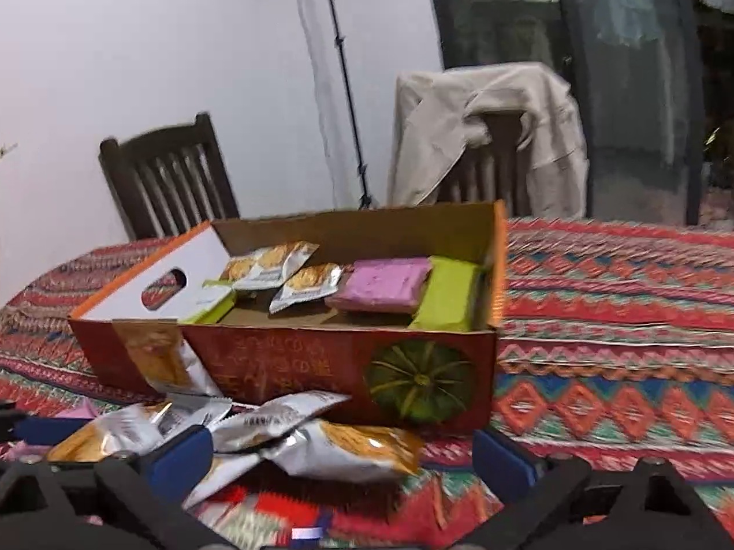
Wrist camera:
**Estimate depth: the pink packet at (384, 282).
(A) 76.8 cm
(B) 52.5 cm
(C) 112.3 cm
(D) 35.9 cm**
D

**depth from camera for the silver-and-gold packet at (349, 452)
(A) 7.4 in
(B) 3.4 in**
A

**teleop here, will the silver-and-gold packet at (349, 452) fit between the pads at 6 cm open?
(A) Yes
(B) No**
A

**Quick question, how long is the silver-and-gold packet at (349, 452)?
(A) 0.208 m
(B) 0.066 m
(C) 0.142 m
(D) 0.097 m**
B

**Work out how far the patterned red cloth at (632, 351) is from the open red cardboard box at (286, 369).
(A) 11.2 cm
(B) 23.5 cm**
B

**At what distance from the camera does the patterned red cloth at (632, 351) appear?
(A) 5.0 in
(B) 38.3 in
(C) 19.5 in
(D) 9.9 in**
D

